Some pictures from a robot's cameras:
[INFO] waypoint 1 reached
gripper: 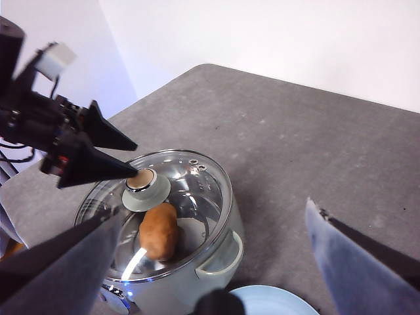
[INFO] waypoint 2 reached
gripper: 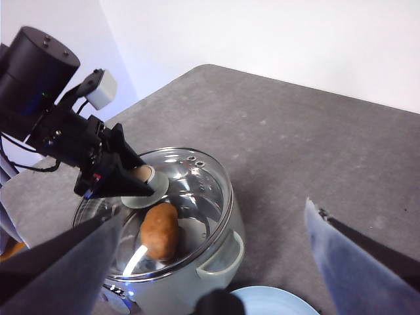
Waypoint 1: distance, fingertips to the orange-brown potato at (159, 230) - 33.4 centimetres.
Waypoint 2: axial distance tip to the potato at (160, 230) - 25.9 centimetres.
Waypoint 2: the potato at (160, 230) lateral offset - Left by 8.2 centimetres.
